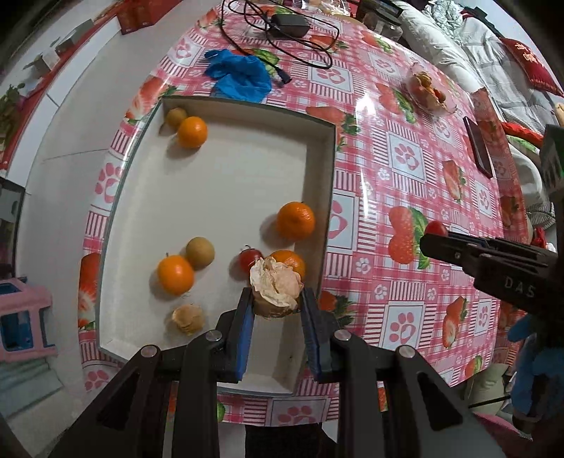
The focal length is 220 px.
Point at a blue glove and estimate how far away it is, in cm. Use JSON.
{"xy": [243, 78], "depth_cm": 22.9}
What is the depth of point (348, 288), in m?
0.222
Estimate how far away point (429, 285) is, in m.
0.241
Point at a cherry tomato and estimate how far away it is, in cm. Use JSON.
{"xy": [249, 256], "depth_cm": 19.1}
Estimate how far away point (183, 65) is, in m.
0.225
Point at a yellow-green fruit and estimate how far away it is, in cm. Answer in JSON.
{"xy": [200, 253], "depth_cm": 18.1}
